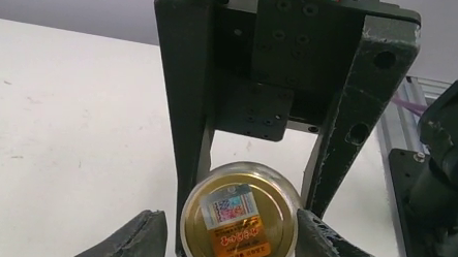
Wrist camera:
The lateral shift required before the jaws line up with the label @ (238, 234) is 0.4 centimetres to the right.
